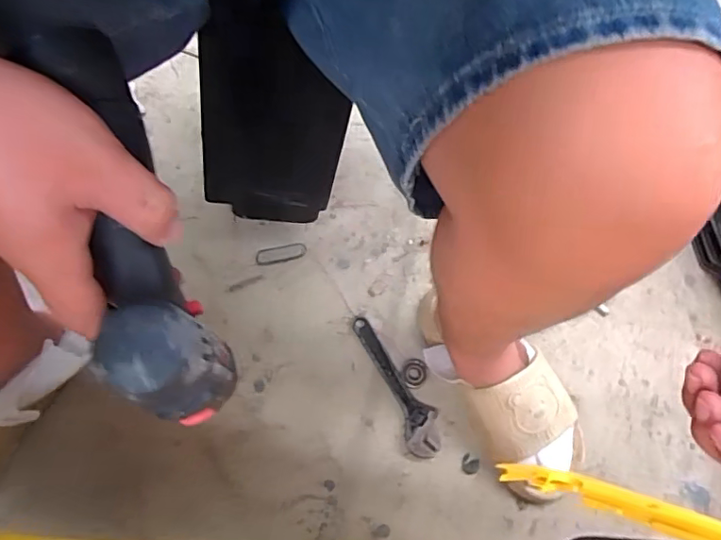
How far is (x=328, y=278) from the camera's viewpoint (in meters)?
0.744

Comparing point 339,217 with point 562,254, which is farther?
point 339,217

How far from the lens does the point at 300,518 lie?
0.619 meters

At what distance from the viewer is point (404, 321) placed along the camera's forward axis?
728 mm

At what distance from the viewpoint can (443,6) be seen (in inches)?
10.49

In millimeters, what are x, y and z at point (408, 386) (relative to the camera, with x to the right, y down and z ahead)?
(61, 149, 683)

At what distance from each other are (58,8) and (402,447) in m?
0.551

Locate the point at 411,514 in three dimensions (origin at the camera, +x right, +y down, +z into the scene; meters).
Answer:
(0.060, 0.286, 0.625)

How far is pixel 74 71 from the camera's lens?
257 millimetres

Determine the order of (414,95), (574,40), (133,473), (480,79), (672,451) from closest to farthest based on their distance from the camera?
(574,40)
(480,79)
(414,95)
(133,473)
(672,451)

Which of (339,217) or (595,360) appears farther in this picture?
(339,217)

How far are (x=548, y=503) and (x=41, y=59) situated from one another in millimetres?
656

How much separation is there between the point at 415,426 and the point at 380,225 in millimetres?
293

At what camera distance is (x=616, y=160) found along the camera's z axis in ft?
0.722

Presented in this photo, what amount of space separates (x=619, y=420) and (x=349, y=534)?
369 mm

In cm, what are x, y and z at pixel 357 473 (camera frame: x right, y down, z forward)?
(-0.4, 24.4, 64.1)

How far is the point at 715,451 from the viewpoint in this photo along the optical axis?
27.2 centimetres

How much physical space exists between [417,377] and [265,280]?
242 mm

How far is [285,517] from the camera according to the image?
0.619 meters

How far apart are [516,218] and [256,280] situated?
0.532m

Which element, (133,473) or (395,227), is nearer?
(133,473)

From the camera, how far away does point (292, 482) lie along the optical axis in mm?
636

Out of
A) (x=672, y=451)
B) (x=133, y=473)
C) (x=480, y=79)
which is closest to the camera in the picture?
(x=480, y=79)
